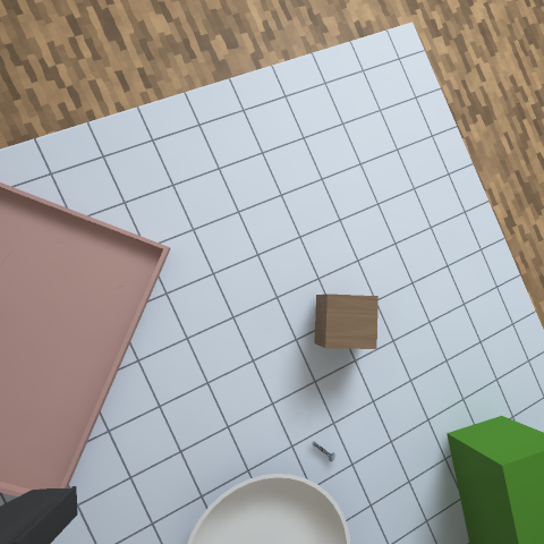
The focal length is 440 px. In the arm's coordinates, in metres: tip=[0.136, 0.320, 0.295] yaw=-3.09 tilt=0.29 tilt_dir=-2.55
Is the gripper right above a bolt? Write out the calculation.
Bolt: at (324, 451)
Going straight down, the gripper lands at: (249, 350)
Gap right in the image ≈ 0.061 m
Gap up in the image ≈ -0.083 m
Image right, in the arm's axes = (cos(yaw), sin(yaw)) = (cos(-3.09), sin(-3.09)) = (-0.999, -0.052)
Image up, in the arm's axes = (-sin(yaw), cos(yaw)) = (0.052, -0.999)
Move = gap right × image right + gap up × image up = 0.061 × (-0.999, -0.052) + (-0.083) × (0.052, -0.999) = (-0.065, 0.080) m
Goal = tip + move = (0.136, 0.320) + (-0.065, 0.080) = (0.071, 0.400) m
Length of the move = √((-0.065)² + 0.080²) = 0.103 m
Lined up (within 0.02 m)? 0.103 ≥ 0.02, so no
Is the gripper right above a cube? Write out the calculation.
Cube: at (346, 321)
Going straight down, the gripper lands at: (249, 350)
Gap right in the image ≈ 0.069 m
Gap up in the image ≈ 0.024 m
Image right, in the arm's axes = (cos(yaw), sin(yaw)) = (cos(-3.09), sin(-3.09)) = (-0.999, -0.052)
Image up, in the arm's axes = (-sin(yaw), cos(yaw)) = (0.052, -0.999)
Move = gap right × image right + gap up × image up = 0.069 × (-0.999, -0.052) + 0.024 × (0.052, -0.999) = (-0.068, -0.028) m
Goal = tip + move = (0.136, 0.320) + (-0.068, -0.028) = (0.068, 0.292) m
Length of the move = √((-0.068)² + (-0.028)²) = 0.074 m
Lined up (within 0.02 m)? 0.074 ≥ 0.02, so no
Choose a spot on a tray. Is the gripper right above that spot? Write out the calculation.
Tray: at (47, 331)
Going straight down, the gripper lands at: (249, 350)
Gap right in the image ≈ -0.144 m
Gap up in the image ≈ 0.016 m
Image right, in the arm's axes = (cos(yaw), sin(yaw)) = (cos(-3.09), sin(-3.09)) = (-0.999, -0.052)
Image up, in the arm's axes = (-sin(yaw), cos(yaw)) = (0.052, -0.999)
Move = gap right × image right + gap up × image up = -0.144 × (-0.999, -0.052) + 0.016 × (0.052, -0.999) = (0.145, -0.008) m
Goal = tip + move = (0.136, 0.320) + (0.145, -0.008) = (0.281, 0.312) m
Length of the move = √(0.145² + (-0.008)²) = 0.145 m
Lined up (within 0.02 m)? 0.145 ≥ 0.02, so no
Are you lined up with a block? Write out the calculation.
Block: at (516, 485)
Going straight down, the gripper lands at: (249, 350)
Gap right in the image ≈ 0.185 m
Gap up in the image ≈ -0.092 m
Image right, in the arm's axes = (cos(yaw), sin(yaw)) = (cos(-3.09), sin(-3.09)) = (-0.999, -0.052)
Image up, in the arm's axes = (-sin(yaw), cos(yaw)) = (0.052, -0.999)
Move = gap right × image right + gap up × image up = 0.185 × (-0.999, -0.052) + (-0.092) × (0.052, -0.999) = (-0.190, 0.082) m
Goal = tip + move = (0.136, 0.320) + (-0.190, 0.082) = (-0.054, 0.402) m
Length of the move = √((-0.190)² + 0.082²) = 0.207 m
Lined up (within 0.02 m)? 0.207 ≥ 0.02, so no
